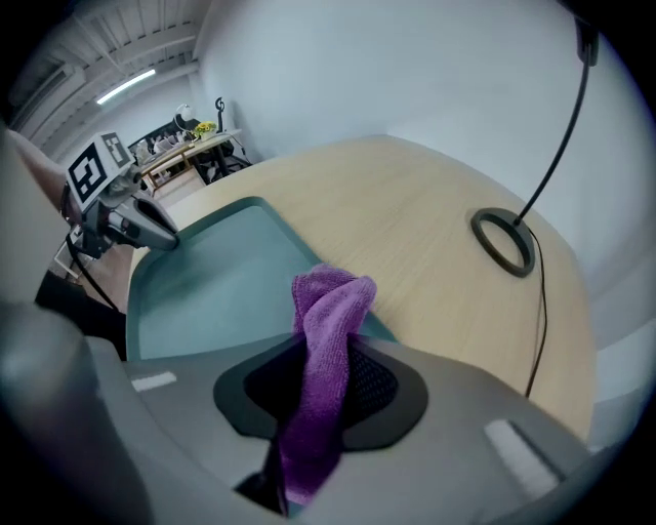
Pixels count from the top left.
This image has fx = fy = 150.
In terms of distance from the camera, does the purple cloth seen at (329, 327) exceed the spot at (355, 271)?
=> no
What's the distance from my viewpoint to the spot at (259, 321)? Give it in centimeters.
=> 13 centimeters
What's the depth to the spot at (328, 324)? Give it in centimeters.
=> 10 centimeters
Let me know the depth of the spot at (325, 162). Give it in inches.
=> 13 inches
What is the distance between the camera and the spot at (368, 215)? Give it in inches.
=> 8 inches
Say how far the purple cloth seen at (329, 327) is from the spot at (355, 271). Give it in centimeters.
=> 7 centimeters
